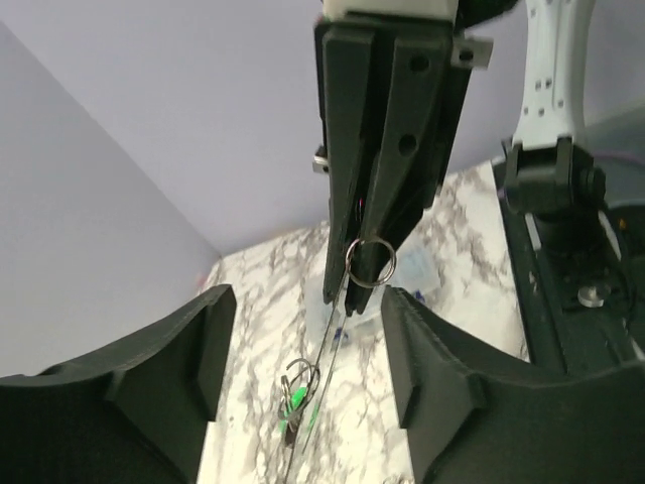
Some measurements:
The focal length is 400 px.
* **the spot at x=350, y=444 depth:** 453 millimetres
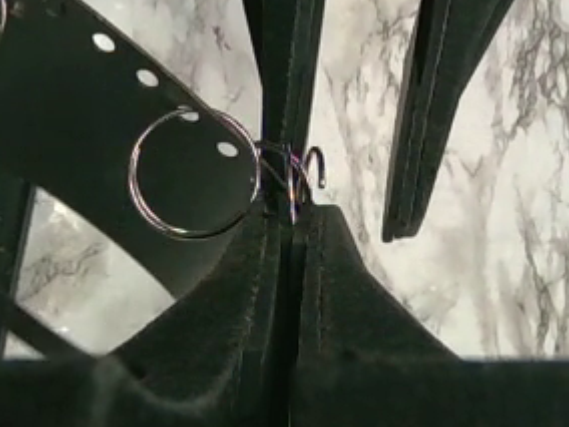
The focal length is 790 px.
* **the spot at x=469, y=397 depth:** 33 millimetres
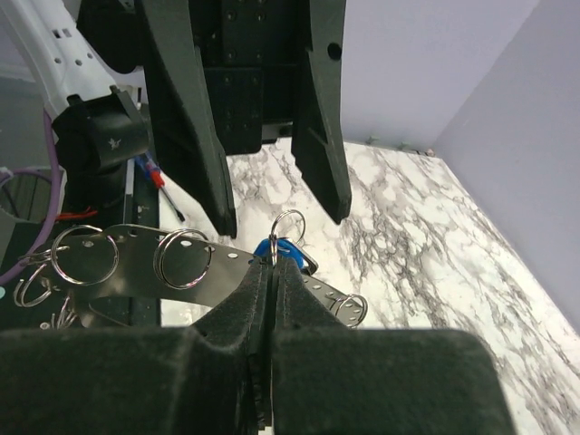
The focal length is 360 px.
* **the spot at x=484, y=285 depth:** 634 millimetres
